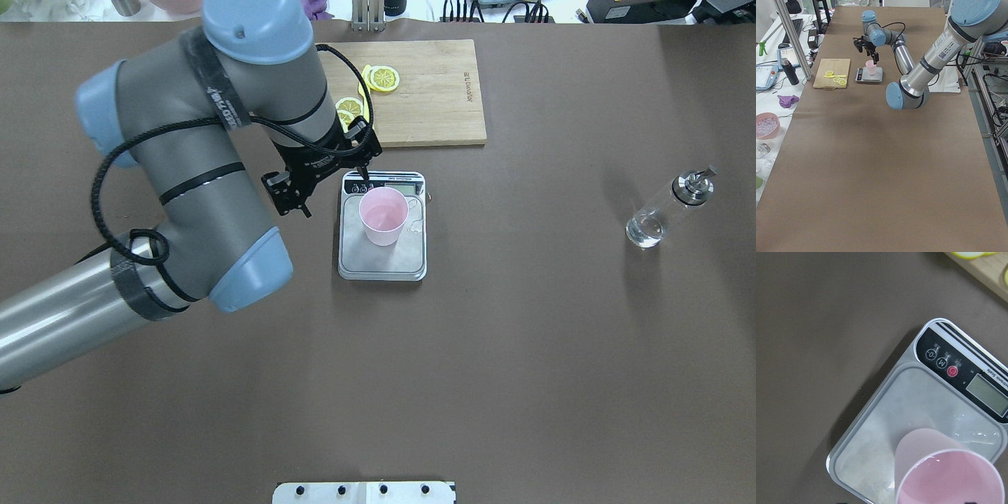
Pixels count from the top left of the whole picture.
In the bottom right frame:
Prompt: How far off is the scale platform @ <893, 420> from whoever took this picture? In centimeters, please. Answer in JSON.
Response: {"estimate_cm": 24.0}

Prompt: Point <775, 344> or point <927, 451>, which one's closer? Answer in JSON.
Response: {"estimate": "point <927, 451>"}

Prompt: Let me check the distance from point <876, 458> to the scale platform @ <893, 420>. In centimeters, please. Answer in JSON.
Response: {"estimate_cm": 4.2}

Prompt: Of point <775, 475> and point <852, 429>, which has the smaller depth? Answer in JSON.
Response: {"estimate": "point <852, 429>"}

Prompt: distance from camera to point <952, 333>? In centimeters, please. Answer in JSON.
Response: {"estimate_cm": 25.1}

